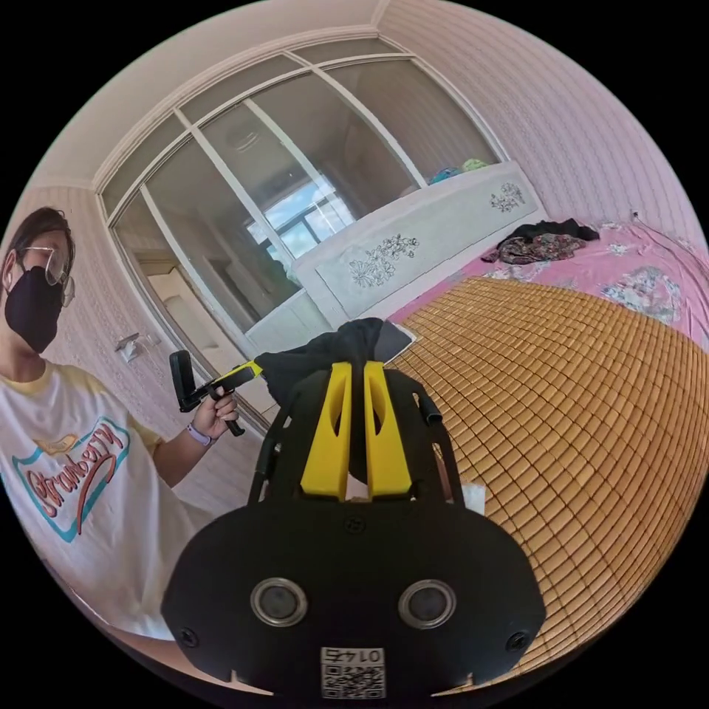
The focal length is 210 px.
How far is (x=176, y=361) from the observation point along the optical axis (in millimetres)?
327

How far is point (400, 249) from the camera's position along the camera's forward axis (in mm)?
936

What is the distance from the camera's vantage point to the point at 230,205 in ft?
2.886

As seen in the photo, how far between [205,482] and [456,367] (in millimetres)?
1263

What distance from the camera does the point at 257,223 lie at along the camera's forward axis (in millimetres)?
909

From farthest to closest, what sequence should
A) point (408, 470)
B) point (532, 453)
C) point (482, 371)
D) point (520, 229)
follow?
point (520, 229) > point (482, 371) > point (532, 453) > point (408, 470)

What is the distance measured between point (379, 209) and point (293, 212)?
1.508 feet

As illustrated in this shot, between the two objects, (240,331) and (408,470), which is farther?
(240,331)

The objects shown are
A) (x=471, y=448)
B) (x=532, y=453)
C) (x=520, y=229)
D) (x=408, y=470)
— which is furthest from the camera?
(x=520, y=229)

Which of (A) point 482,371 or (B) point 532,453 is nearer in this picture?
(B) point 532,453

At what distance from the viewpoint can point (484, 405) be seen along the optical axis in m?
0.367

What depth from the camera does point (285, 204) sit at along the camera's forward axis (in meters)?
0.897

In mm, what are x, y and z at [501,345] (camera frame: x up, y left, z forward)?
(43, -375, 457)

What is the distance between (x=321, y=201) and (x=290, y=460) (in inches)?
48.61

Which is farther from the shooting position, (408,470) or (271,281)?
(271,281)

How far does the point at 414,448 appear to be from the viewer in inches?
2.70

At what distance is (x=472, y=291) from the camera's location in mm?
757

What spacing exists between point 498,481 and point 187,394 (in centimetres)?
60.1

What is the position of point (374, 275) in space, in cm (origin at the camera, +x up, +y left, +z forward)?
(42.5, -9.4, 97.1)

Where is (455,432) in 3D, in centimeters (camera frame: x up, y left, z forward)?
(-13.8, -19.5, 36.6)

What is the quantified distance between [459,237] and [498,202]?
1.417 feet

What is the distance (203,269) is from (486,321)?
1454 millimetres

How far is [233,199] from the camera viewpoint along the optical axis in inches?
33.94
